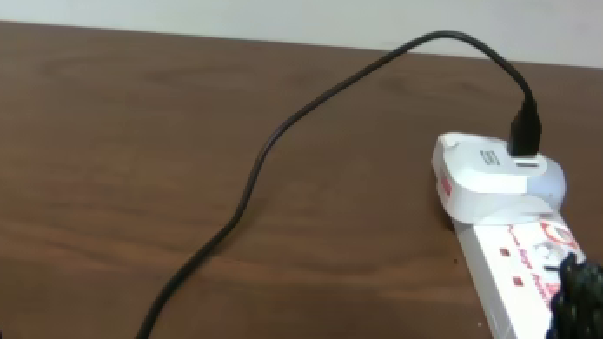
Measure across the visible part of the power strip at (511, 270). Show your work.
Physical size ≈ 6.2 cm
Edges: (474, 285), (577, 246)
Size in the image = sqrt((577 - 474)^2 + (285 - 246)^2) = 110 px
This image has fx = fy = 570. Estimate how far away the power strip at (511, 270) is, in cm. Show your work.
Distance = focal length * physical size / size in the image = 570 * 6.2 / 110 = 32.1 cm
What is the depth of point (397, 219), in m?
0.374
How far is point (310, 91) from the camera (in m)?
0.524
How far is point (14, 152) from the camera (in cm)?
42.1
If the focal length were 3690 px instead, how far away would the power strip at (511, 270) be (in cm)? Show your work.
Distance = focal length * physical size / size in the image = 3690 * 6.2 / 110 = 208.0 cm
